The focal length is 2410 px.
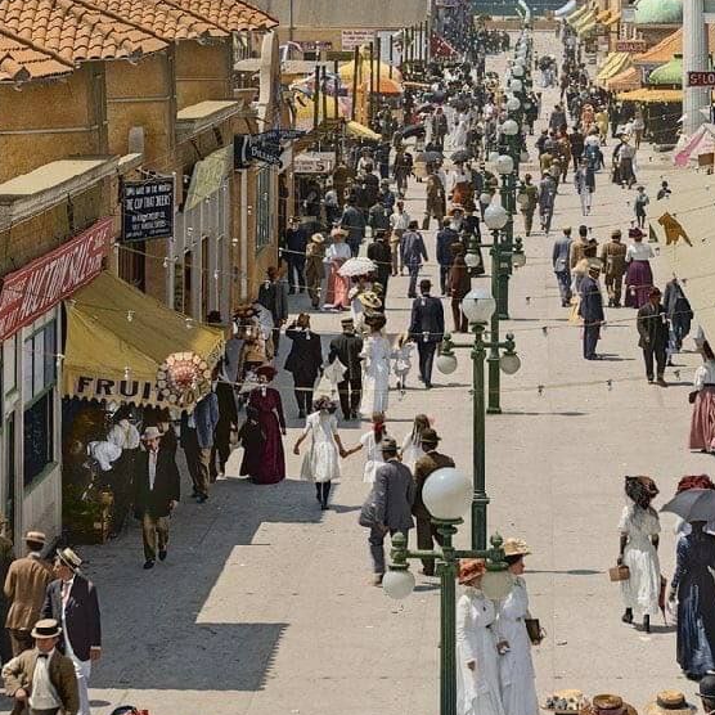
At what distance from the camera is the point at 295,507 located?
84.2ft

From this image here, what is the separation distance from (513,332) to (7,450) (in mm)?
18367

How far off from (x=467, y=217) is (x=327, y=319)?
4079mm

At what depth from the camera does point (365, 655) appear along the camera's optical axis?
19.6 m

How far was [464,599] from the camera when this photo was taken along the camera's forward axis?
17098 millimetres

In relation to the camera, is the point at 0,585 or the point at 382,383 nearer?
the point at 0,585

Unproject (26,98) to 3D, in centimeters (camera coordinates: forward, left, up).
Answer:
(2543, 346, 271)

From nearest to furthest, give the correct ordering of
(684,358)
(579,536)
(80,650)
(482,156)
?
(80,650) → (579,536) → (684,358) → (482,156)

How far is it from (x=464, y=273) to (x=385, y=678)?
18204 millimetres

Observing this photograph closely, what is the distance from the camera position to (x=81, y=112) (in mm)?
26095

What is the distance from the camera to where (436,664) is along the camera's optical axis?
1934cm

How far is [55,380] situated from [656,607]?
22.4ft

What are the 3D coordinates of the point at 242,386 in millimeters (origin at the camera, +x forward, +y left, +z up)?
(29921, 1414, -354)

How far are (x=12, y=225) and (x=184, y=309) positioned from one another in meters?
11.8

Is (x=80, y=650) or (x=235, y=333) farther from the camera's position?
(x=235, y=333)

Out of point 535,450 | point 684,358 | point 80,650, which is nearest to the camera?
point 80,650

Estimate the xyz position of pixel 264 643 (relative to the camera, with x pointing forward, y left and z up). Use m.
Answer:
(19.94, 0.76, -2.34)

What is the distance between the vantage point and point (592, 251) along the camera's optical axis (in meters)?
38.6

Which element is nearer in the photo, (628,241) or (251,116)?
(251,116)

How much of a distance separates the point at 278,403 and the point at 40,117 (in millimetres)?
4215

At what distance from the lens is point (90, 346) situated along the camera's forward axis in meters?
24.7

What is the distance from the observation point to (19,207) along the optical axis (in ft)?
68.3

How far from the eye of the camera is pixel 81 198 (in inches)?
1006
